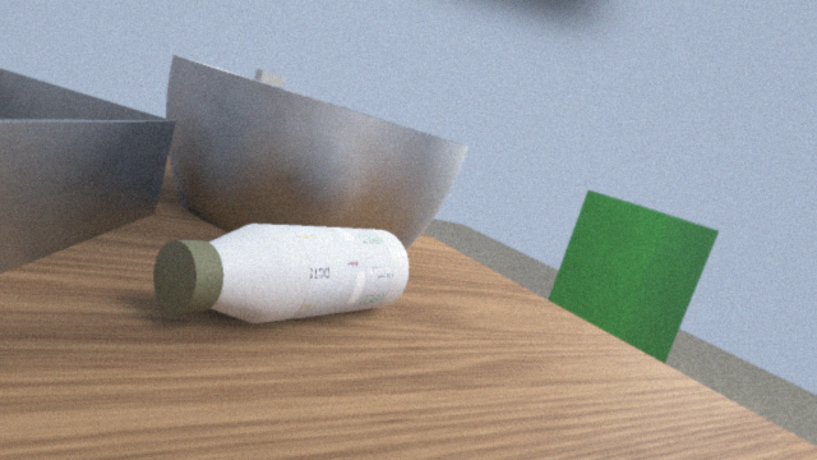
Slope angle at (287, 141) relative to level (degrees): 83
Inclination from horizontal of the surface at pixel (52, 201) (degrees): 90
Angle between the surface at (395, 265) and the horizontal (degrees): 63
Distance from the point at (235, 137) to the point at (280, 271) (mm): 156
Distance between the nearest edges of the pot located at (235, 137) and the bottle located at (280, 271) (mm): 45
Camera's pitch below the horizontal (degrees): 10
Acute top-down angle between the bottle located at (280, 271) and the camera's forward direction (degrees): 33
